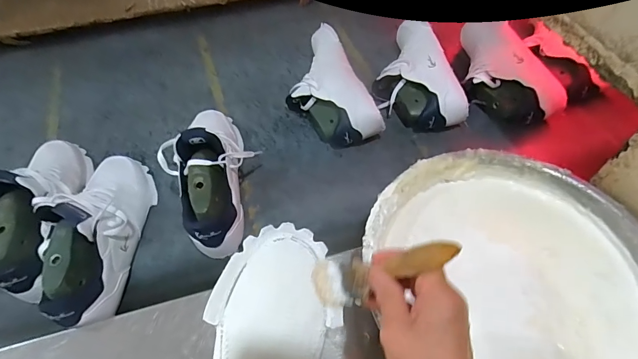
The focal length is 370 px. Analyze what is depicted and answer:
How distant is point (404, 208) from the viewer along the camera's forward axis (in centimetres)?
49.0

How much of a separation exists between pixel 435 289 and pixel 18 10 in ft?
3.65

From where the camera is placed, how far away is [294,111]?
28.88 inches

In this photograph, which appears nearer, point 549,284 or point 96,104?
point 549,284

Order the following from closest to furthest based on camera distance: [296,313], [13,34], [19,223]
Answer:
[296,313] < [19,223] < [13,34]

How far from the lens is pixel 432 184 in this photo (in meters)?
0.51

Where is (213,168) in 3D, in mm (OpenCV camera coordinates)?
(-153, -17, 540)

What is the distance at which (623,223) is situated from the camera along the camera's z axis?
0.45 m

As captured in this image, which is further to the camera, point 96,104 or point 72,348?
point 96,104

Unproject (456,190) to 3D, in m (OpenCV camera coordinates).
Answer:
(0.187, 0.015, 0.506)

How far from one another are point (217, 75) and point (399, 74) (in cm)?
38.5

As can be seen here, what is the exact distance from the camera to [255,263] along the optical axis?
357 mm

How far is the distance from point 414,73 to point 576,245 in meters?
0.39

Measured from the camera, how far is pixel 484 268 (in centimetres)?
45.2

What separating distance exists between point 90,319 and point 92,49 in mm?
648

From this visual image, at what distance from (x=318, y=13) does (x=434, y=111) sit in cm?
44.6

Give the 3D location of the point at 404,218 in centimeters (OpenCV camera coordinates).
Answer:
(11.2, 5.2, 48.6)

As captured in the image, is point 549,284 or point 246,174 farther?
point 246,174

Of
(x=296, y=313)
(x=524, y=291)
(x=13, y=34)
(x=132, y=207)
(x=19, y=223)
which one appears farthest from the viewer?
(x=13, y=34)

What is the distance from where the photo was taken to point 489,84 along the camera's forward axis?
0.70 meters

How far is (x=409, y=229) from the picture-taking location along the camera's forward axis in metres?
0.48

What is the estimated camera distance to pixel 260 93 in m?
0.77

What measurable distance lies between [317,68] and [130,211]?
411mm
